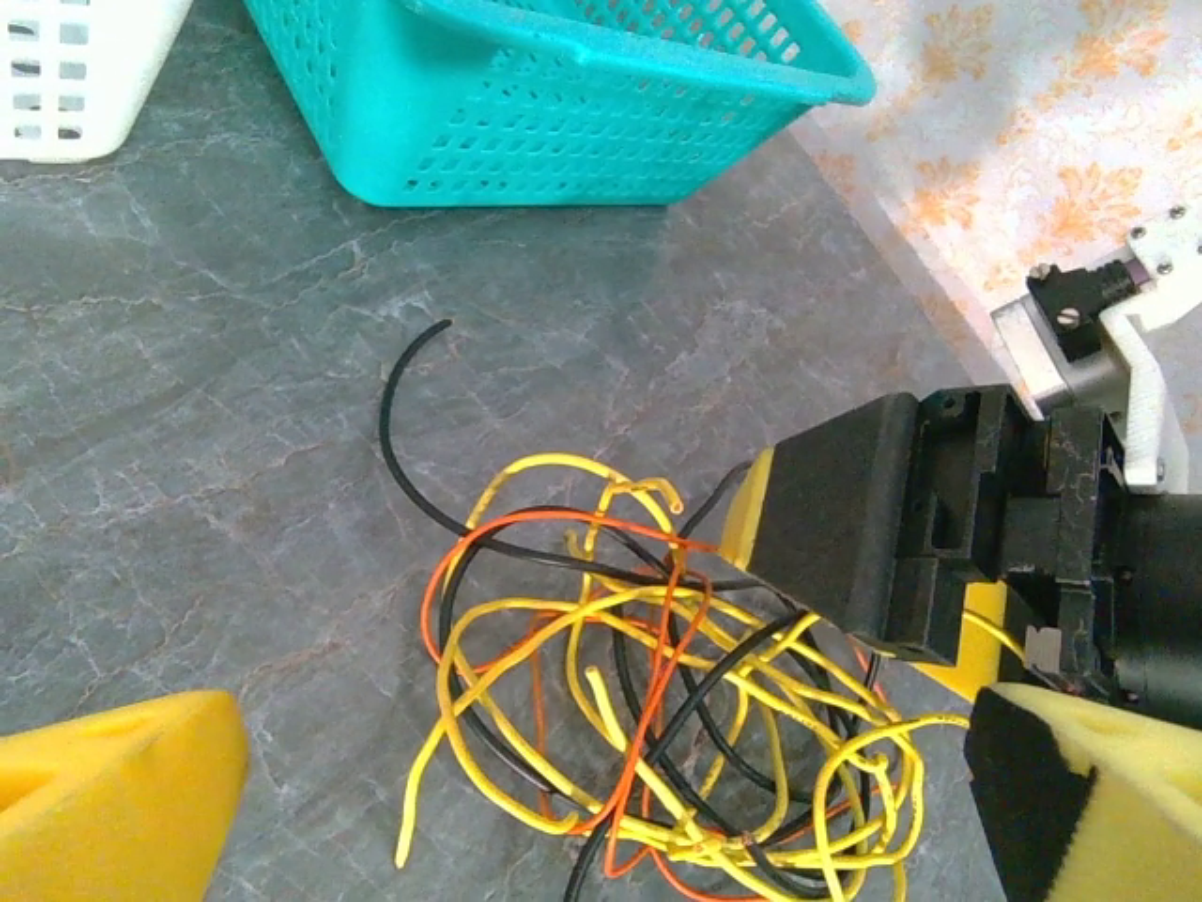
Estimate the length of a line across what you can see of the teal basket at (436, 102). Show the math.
True size ≈ 23.4 cm
Edges: (297, 103), (864, 103)
Size in the image = 864 - 297 = 567 px
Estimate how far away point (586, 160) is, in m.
0.301
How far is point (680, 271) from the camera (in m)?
0.373
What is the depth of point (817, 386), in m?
0.380
